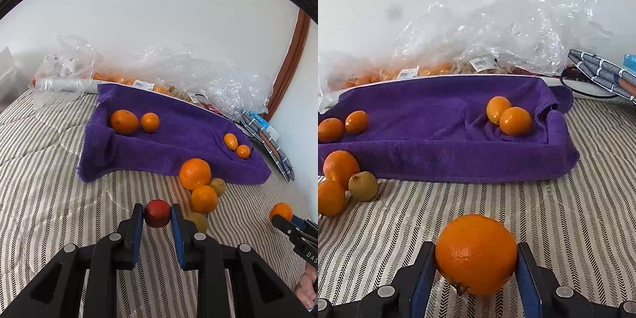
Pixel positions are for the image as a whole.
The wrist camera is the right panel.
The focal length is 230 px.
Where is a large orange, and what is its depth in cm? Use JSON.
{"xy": [477, 254], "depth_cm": 10.0}
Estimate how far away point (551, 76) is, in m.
0.339
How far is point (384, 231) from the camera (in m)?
0.168
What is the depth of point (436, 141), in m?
0.186
